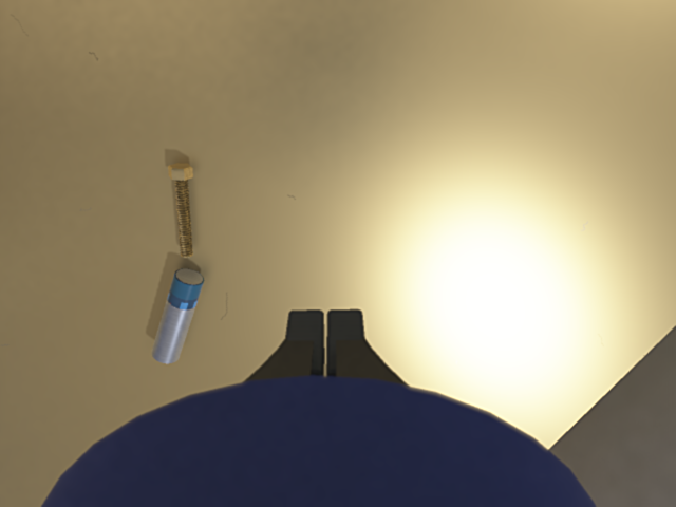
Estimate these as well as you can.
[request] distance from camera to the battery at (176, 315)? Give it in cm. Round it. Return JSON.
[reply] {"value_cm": 26}
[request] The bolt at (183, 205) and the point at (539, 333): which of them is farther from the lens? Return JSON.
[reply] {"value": "point at (539, 333)"}
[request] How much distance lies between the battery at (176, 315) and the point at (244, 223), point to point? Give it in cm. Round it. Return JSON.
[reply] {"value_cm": 6}
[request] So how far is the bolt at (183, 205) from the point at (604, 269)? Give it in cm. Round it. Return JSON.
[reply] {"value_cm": 21}
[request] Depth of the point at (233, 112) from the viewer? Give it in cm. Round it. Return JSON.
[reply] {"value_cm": 23}
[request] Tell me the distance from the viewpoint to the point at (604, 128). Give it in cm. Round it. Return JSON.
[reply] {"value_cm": 24}
